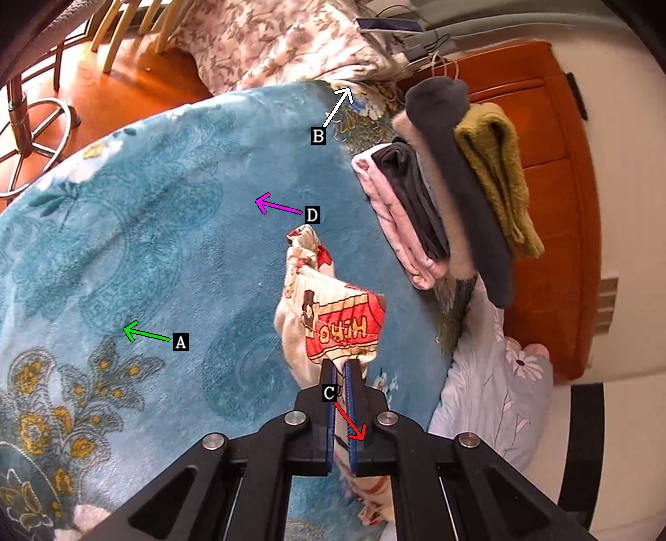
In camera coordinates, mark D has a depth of 18 cm.
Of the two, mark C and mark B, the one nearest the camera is mark C.
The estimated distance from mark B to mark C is 31 cm.
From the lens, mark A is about 11 cm away.
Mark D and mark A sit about 12 cm from each other.
